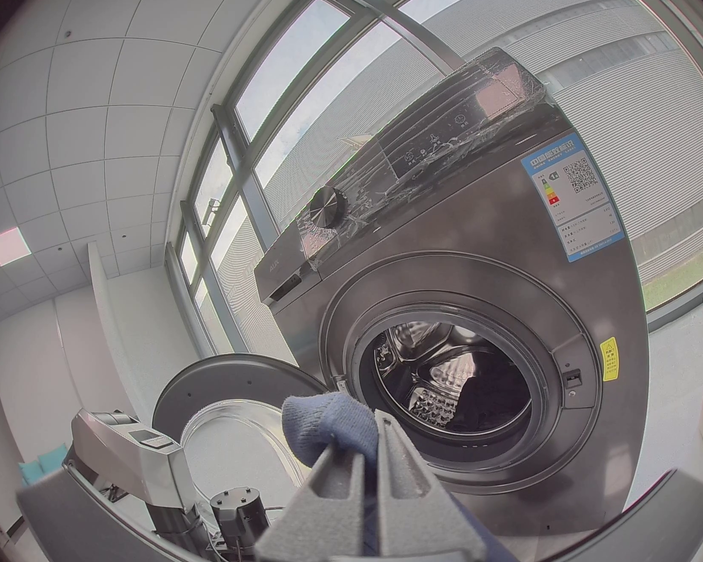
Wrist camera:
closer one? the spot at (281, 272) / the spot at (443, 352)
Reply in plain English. Pretty sure it's the spot at (281, 272).
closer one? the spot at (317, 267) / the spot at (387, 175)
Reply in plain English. Pretty sure it's the spot at (387, 175).
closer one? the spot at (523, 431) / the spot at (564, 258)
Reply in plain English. Pretty sure it's the spot at (564, 258).
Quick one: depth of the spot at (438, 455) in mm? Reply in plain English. Roughly 319 mm from the viewpoint.
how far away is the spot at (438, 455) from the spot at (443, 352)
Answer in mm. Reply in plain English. Somewhere around 297 mm.
